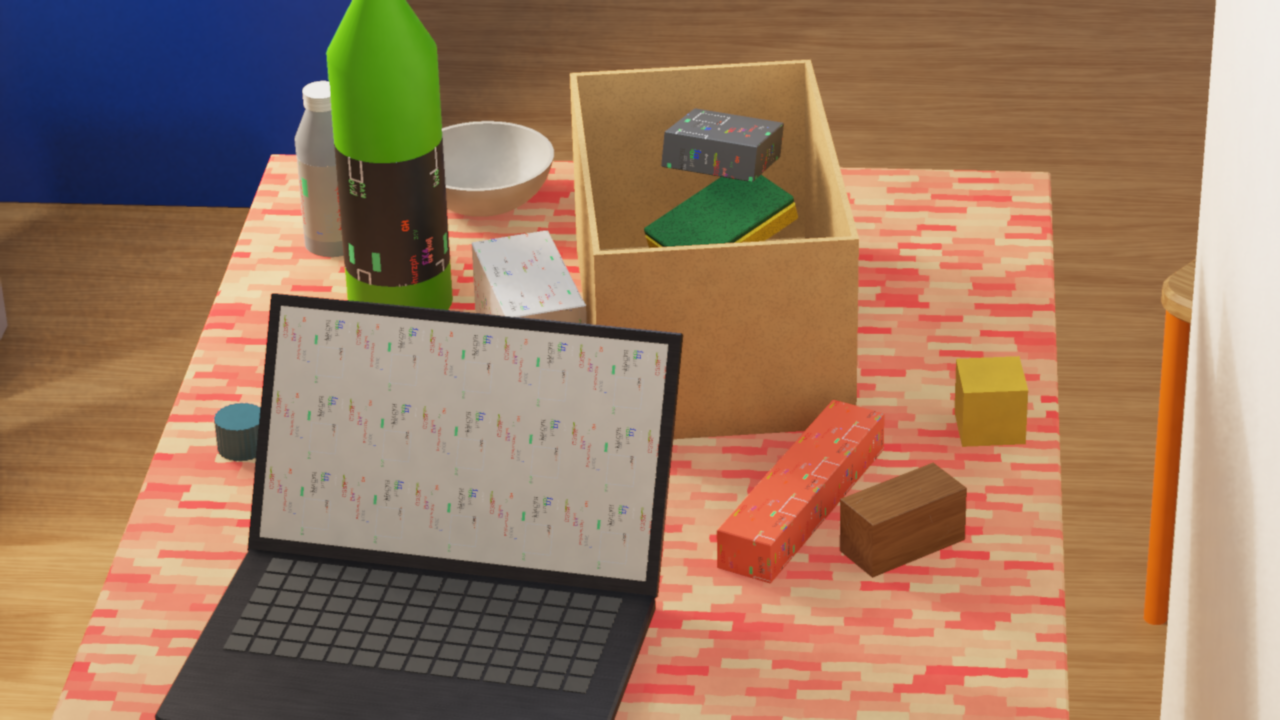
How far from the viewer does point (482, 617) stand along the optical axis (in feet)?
7.539

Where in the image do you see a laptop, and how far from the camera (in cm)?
(443, 520), 234.6 cm

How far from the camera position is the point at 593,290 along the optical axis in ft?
8.070

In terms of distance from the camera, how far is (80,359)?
4423mm

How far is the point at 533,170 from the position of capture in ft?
9.334

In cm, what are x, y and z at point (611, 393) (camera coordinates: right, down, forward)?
(-2.1, 2.4, 232.0)

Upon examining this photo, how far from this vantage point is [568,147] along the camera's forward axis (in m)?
4.908

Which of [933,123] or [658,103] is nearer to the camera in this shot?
[658,103]

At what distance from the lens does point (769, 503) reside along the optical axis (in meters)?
2.369

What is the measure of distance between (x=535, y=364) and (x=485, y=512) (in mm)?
114

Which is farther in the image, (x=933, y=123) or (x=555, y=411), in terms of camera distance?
(x=933, y=123)

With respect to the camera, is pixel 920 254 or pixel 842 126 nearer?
pixel 920 254

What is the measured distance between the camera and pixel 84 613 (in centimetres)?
392.6

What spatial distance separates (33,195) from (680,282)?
2540 millimetres

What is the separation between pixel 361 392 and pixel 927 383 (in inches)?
18.93

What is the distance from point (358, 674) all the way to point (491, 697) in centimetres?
9.8

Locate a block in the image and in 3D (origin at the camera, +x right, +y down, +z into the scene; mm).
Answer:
(902, 519), at (190, 116, 2336)

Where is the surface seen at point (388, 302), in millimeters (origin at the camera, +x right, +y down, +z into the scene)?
(-206, -47, 2645)

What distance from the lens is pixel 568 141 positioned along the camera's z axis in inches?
193.88
